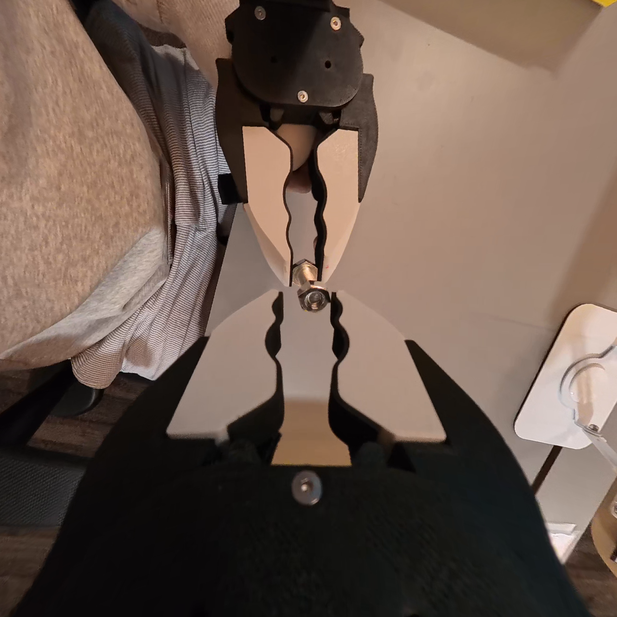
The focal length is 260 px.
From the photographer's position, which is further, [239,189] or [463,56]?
[463,56]

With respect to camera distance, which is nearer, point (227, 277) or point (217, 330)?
point (217, 330)

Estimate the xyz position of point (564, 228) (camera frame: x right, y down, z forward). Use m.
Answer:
(0.339, -0.106, 0.343)

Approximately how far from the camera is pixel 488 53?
0.924 ft

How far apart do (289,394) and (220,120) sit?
29.6 cm

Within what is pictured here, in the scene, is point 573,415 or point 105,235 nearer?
point 105,235

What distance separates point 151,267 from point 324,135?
0.22 metres

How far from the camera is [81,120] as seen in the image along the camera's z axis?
21.8 centimetres

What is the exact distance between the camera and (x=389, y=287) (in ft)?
1.08

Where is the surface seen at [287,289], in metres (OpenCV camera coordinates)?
(-0.025, -0.023, 0.311)

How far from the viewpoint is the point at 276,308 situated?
11.4cm

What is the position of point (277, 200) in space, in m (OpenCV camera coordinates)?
(-0.019, -0.064, 0.154)

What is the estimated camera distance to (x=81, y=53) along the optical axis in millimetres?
212

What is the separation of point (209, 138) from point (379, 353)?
355 millimetres

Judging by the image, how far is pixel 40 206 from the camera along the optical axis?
0.678ft

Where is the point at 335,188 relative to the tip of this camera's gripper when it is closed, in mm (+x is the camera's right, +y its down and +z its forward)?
(17, -67, 13)

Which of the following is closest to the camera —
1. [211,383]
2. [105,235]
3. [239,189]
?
[211,383]

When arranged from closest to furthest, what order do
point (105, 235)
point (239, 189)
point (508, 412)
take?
point (239, 189), point (105, 235), point (508, 412)

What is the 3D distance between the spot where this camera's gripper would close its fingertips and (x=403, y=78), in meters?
0.29

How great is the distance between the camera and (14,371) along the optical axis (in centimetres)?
96.8

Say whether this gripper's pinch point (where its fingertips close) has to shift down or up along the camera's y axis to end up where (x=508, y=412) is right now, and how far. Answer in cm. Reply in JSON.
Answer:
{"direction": "down", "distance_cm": 16.8}

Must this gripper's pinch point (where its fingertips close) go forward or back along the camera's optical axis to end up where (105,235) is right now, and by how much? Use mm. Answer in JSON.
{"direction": "forward", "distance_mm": 76}

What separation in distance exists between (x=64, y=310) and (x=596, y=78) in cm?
60.7

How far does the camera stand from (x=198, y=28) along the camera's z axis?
0.18m

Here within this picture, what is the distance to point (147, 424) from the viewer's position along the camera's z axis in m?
0.07

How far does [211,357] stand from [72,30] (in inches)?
12.21

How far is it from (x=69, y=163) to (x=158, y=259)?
0.324 ft
